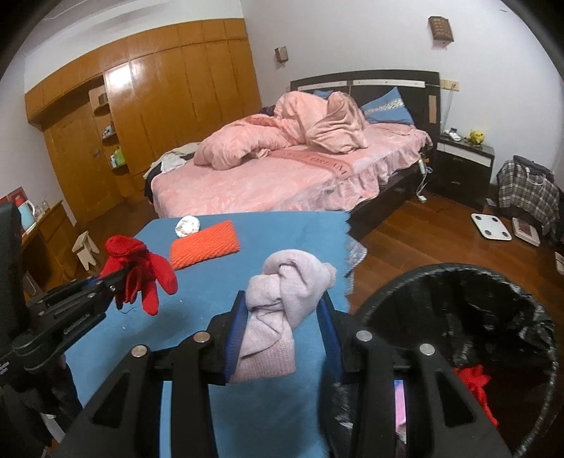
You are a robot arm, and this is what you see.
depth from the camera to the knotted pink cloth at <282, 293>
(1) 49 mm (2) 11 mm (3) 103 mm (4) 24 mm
(3) 103 mm
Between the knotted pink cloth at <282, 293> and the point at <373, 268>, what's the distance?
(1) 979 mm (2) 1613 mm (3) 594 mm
(1) 979 mm
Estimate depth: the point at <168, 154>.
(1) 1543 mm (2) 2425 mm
(1) 1543 mm
